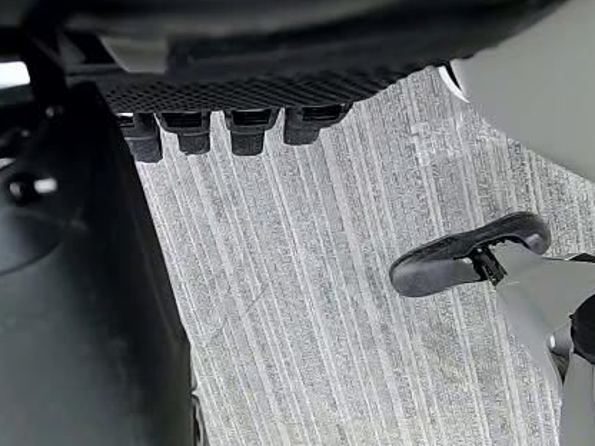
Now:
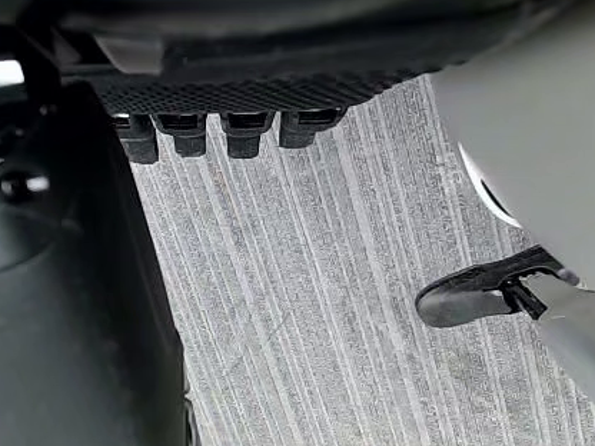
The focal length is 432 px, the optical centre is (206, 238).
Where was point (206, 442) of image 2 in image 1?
hidden
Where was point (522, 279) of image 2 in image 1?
[491, 247]
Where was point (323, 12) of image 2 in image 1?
on the gripper
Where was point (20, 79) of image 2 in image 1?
on the gripper
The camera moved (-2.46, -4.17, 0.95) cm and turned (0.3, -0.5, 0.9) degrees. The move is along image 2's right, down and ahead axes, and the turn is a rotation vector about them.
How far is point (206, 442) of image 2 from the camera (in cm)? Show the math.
In image 1: hidden, so can't triangulate
Estimated depth: about 78.6 cm
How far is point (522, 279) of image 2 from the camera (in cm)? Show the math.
In image 1: (491, 247)
Lens distortion: small
With the camera's turn undone = (491, 247) rotated by (-0.3, 0.5, -0.9) degrees = (497, 245)
Shift in y = 245 - 279 = -34 px
Pixels from centre = 245 - 238 = 7 px
Depth = (focal length * move down - pixels from centre * move ahead) / shift = (432 * (-4.17) - 7 * 0.95) / (-34) = (-1801.44 - 6.65) / (-34) = -1808.09 / (-34) = 53.2 cm
